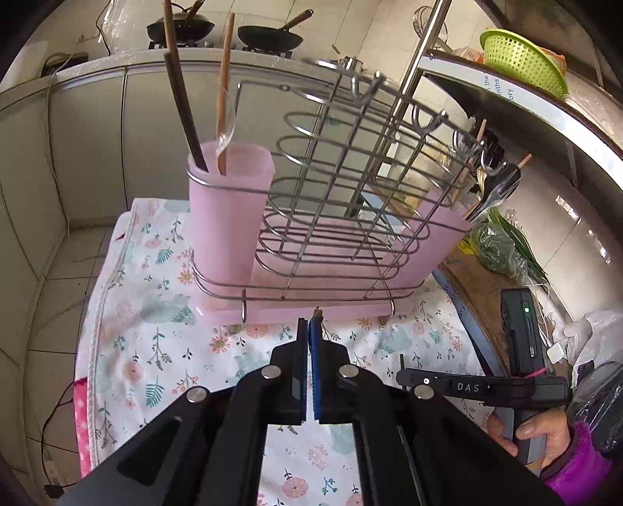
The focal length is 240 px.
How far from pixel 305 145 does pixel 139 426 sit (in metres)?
1.066

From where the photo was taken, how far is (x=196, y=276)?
0.214 m

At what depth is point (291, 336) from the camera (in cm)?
25.1

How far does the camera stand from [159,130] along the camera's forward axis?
66.9 centimetres

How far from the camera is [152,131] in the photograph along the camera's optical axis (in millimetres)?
657

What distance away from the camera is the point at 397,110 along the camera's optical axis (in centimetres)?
48.5

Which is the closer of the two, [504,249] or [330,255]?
[330,255]

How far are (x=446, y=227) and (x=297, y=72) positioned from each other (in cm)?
86.7

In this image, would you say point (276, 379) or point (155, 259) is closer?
point (276, 379)

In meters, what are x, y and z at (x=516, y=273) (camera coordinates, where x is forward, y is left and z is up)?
(0.416, -0.495, -0.020)

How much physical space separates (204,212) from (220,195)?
0.84 inches

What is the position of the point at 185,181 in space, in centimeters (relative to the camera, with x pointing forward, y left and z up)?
(87.2, 52.7, 35.3)

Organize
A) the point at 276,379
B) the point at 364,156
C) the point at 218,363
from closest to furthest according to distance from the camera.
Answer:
the point at 276,379
the point at 218,363
the point at 364,156

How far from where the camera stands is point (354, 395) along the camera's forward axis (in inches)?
2.78

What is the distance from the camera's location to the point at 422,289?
14.27 inches

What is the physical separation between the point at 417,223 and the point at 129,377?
0.328 metres

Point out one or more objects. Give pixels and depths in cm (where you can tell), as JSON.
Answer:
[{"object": "pink cup", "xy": [230, 202], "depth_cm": 14.0}, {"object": "wire rack", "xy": [351, 187]}]

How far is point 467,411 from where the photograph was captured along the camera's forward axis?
0.228 metres
